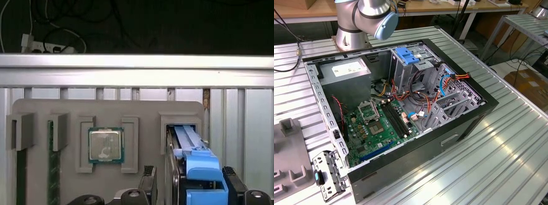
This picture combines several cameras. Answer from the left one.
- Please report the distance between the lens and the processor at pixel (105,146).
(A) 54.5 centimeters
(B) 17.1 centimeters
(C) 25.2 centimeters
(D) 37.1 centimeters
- (C)
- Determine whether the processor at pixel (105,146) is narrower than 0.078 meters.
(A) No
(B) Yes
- (B)
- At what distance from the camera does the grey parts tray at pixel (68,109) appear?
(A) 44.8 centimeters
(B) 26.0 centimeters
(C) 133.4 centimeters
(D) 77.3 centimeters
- (B)
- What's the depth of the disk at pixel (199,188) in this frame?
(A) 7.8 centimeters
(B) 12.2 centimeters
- (B)
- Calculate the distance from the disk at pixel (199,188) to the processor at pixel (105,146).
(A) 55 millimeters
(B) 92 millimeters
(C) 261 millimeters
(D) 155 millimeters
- (D)
